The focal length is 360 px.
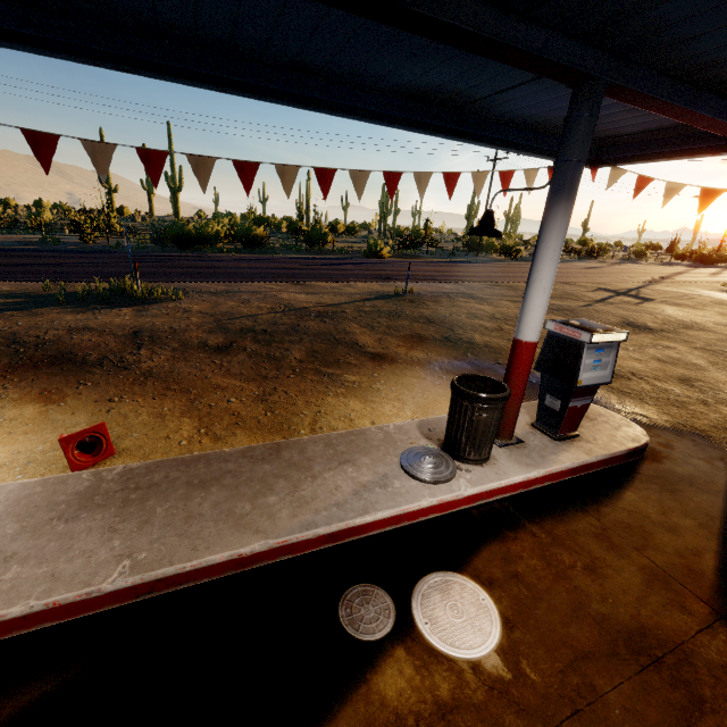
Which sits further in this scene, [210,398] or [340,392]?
[340,392]

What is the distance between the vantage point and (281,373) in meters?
6.51

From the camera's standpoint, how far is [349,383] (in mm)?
6371

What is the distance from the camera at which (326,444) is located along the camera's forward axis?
171 inches

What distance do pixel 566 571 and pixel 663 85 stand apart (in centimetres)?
476

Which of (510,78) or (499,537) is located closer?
(499,537)

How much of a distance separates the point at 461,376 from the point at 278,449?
2310 mm

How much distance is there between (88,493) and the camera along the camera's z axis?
10.9ft

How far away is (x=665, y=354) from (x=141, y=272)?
16.5 meters

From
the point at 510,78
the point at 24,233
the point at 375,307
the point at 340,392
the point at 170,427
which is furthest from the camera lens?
the point at 24,233

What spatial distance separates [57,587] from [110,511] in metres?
0.70

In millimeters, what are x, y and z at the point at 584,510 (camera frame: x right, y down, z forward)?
(2394, 1594, 3939)

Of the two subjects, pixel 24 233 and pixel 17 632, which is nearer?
pixel 17 632

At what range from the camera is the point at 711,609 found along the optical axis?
297cm

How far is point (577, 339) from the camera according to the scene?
434cm

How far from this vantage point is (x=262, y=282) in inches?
523

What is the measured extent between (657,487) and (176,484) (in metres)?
5.46

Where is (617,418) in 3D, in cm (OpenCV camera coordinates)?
(394, 85, 564)

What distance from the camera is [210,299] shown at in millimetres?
10406

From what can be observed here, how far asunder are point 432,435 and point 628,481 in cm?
245

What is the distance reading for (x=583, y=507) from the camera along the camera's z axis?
3988 mm

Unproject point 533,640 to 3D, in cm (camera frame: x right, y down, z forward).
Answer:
(123, 200, 263)

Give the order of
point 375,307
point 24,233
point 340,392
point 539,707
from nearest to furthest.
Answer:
point 539,707
point 340,392
point 375,307
point 24,233
